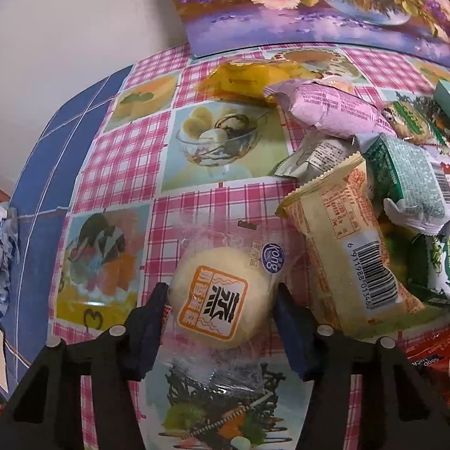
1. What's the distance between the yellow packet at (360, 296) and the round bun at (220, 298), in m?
0.066 meters
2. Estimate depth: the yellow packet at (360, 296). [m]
0.085 meters
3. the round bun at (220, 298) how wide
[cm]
5.0 centimeters
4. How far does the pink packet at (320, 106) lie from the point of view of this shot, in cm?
11.4 centimeters
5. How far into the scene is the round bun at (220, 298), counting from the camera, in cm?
9.8 centimeters
